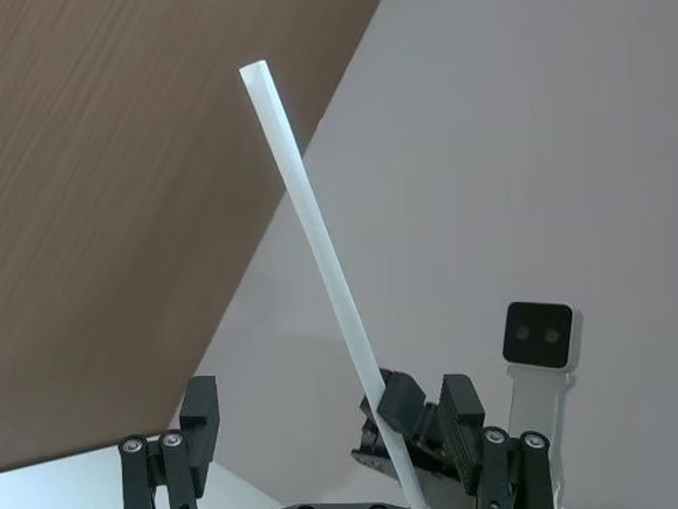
<question>what's the real distance the point at (387, 59) to the point at (649, 84)
Tell me briefly.</question>
<answer>Straight line: 352 mm.</answer>
<question>Work out how far the point at (649, 84) is from the camera's viewpoint. Tell me briefly.</question>
<answer>Looks like 692 mm.</answer>
<question>Is it the point at (387, 59) or the point at (17, 279) that's closer to the camera? Tell me briefly.</question>
<answer>The point at (17, 279), I think.</answer>
<question>Could you check if the point at (114, 196) is closer to the camera than 200 mm? Return a boolean.</question>
<answer>False</answer>
<question>how far is the point at (114, 196) from the point at (596, 239) in real life
Tell me briefly.</question>
<answer>Around 558 mm, point to point.</answer>
